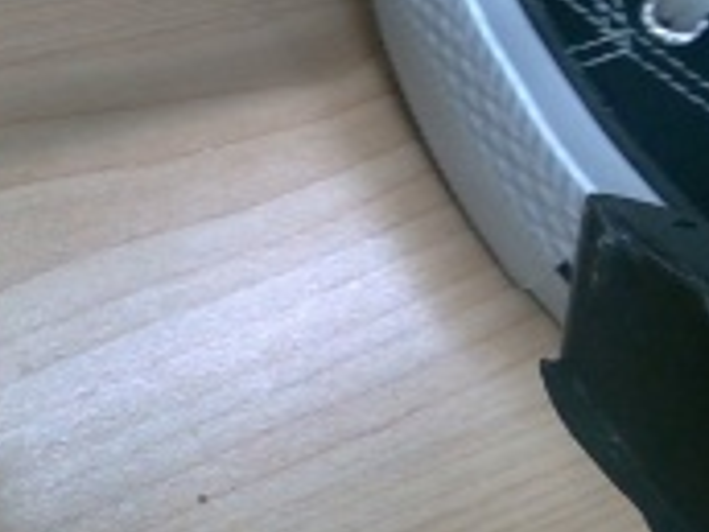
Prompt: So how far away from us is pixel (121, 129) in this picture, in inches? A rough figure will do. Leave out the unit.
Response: 6

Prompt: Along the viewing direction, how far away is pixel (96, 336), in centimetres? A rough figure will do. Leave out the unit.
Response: 14

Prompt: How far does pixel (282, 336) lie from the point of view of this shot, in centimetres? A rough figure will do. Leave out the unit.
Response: 15

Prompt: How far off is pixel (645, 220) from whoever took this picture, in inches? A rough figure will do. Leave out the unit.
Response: 4

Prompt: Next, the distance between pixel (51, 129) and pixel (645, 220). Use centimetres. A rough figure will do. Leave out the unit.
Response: 10

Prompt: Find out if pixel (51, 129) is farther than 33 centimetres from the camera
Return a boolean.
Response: false

